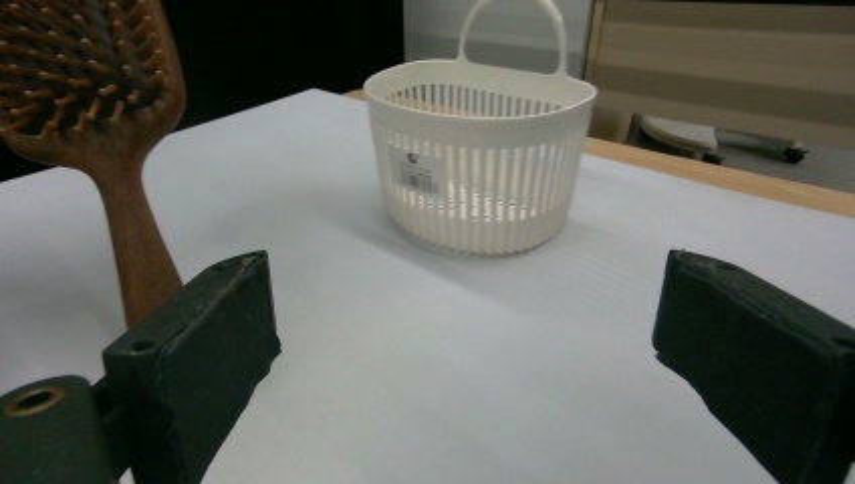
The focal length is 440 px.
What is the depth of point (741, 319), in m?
0.074
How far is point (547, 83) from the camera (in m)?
0.310
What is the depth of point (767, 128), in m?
1.194
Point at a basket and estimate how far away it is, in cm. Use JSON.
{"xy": [478, 126], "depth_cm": 24.5}
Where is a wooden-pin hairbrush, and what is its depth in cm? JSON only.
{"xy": [93, 97], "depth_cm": 18.4}
